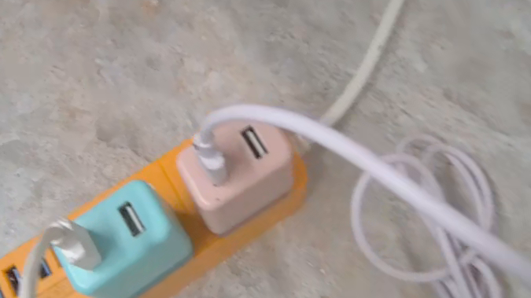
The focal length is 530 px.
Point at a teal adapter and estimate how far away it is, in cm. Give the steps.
Position in the image: (123, 243)
Endpoints: (71, 283), (172, 212)
Span in pixels = sqrt((172 - 71)**2 + (283 - 212)**2) = 123 px
True span ~ 4.5 cm
Depth = focal length * true span / span in pixels = 530 * 4.5 / 123 = 19.4 cm
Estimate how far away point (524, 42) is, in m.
0.30
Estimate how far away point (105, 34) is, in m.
0.31
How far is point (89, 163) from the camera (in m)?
0.28
